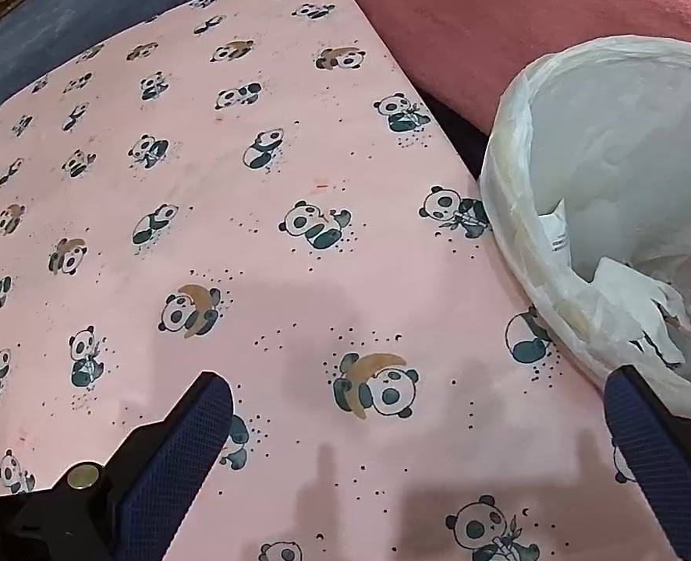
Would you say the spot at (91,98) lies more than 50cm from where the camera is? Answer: nope
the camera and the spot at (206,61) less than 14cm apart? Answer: nope
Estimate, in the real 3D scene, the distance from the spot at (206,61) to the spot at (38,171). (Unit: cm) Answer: 16.6cm
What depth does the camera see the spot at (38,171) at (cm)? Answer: 32.8cm
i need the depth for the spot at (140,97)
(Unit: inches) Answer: 13.4in
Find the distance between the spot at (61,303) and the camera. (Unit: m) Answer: 0.253m
